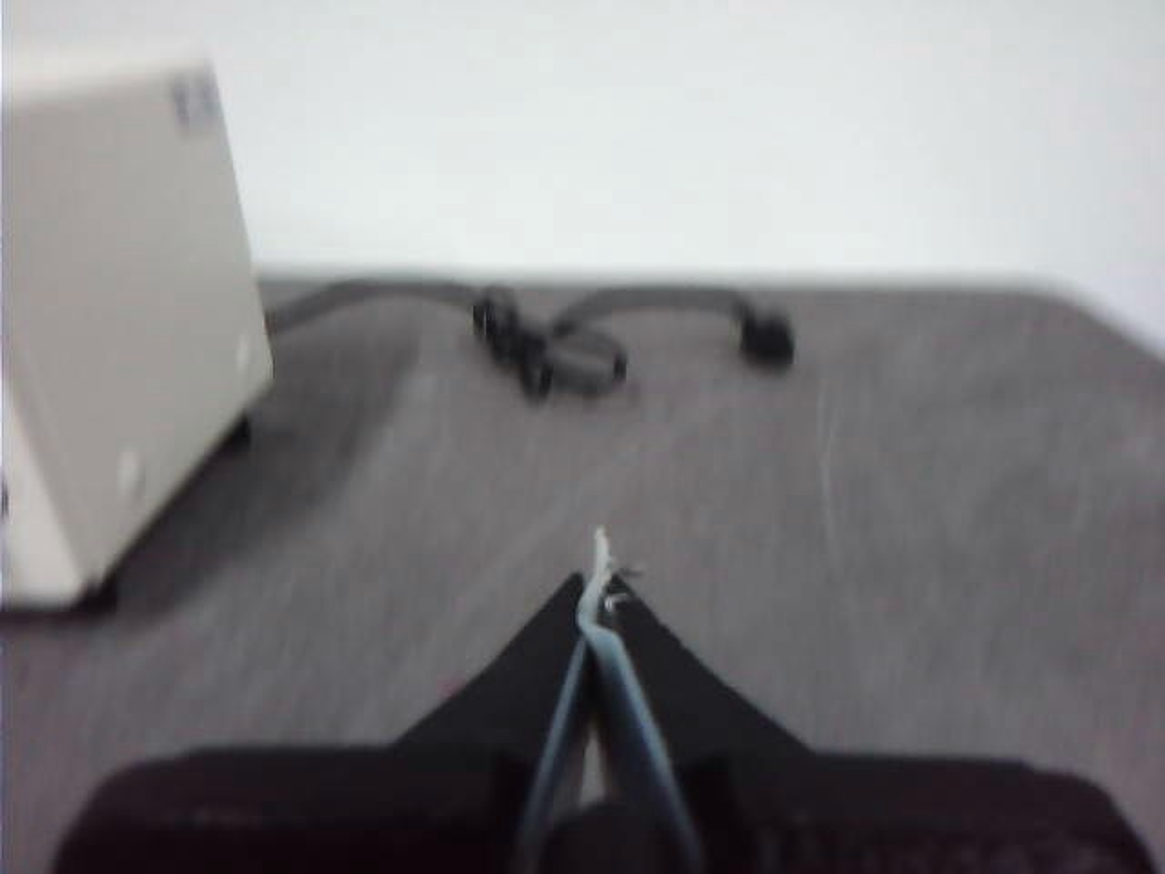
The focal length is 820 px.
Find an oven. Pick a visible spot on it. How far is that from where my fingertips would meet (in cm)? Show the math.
Where the fingertips would meet: pixel (596, 592), depth ≈ 13.4 cm
Oven: pixel (110, 310), depth ≈ 30.7 cm
Ahead = object depth - fingertip depth = 30.7 - 13.4 = 17.3 cm
Right of the fingertips ≈ -18.1 cm
Down from the fingertips ≈ -7.2 cm
Distance = √(ahead² + right² + down²) = √(17.3² + (-18.1)² + (-7.2)²) = 26.1 cm
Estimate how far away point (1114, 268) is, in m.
0.727
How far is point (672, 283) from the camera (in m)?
0.743
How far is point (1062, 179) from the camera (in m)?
0.693
